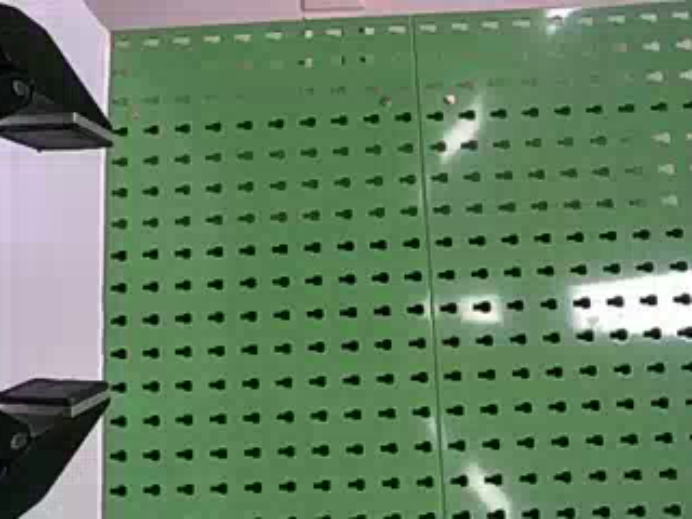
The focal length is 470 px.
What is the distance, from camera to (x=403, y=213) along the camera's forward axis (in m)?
0.720

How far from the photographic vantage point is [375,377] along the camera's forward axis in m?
0.690

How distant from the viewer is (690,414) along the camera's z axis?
71.0cm

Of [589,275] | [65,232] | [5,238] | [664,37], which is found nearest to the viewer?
[5,238]

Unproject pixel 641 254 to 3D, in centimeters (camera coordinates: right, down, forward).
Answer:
(44.2, -0.8, 73.1)

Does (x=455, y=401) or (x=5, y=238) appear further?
(x=455, y=401)

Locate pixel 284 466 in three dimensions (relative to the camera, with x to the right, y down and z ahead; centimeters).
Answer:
(-9.1, 30.1, 67.2)

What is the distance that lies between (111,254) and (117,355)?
0.156 metres

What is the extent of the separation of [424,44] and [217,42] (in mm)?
334

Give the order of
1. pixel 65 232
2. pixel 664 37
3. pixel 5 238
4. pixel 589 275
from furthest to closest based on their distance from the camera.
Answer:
pixel 664 37 → pixel 589 275 → pixel 65 232 → pixel 5 238

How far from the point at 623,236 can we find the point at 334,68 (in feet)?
1.689

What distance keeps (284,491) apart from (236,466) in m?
0.078

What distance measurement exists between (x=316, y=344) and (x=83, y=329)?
1.102 feet

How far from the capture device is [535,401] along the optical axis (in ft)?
2.296

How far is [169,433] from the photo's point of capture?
0.667m

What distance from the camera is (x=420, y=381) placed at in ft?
2.290

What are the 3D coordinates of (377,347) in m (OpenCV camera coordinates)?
(0.045, 0.131, 0.704)

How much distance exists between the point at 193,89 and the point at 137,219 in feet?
0.740

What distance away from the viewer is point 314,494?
0.670 meters

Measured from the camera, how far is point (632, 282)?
72.6 cm

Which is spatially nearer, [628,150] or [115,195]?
[115,195]

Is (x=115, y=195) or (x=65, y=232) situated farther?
(x=115, y=195)

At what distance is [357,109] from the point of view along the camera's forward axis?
0.737 meters
